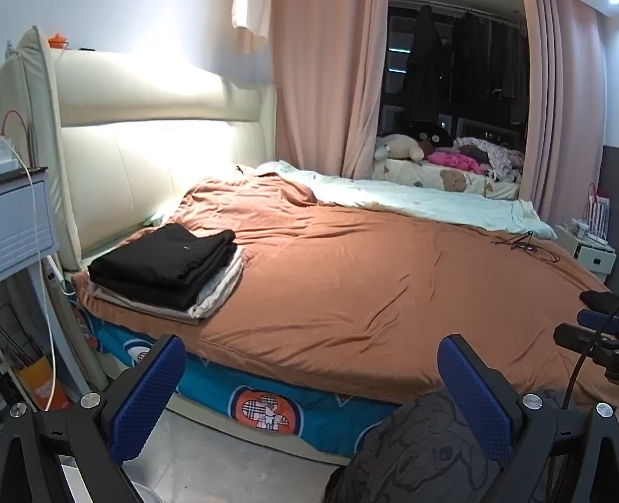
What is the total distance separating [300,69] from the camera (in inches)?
71.53

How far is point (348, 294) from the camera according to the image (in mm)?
672

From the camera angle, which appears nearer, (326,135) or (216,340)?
(216,340)

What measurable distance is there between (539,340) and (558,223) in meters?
1.75

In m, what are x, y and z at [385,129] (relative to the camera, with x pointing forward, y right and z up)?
(2.265, 0.621, 0.987)

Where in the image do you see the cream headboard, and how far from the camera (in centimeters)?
[149, 137], 92.4 centimeters

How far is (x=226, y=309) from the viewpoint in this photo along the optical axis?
1.887ft

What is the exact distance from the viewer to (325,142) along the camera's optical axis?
1993mm

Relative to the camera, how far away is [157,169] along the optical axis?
984 mm

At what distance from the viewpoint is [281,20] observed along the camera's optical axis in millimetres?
1664

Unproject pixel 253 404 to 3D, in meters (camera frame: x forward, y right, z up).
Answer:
(0.533, -0.108, -0.301)

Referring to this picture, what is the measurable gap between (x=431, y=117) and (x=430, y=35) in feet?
2.30

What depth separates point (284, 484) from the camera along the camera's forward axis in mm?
567

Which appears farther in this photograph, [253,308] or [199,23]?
[199,23]

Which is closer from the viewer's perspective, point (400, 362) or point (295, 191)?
point (400, 362)

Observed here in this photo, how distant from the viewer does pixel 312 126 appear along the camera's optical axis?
196.6 centimetres

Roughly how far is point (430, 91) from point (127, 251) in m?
2.32

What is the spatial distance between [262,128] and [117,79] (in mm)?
1284
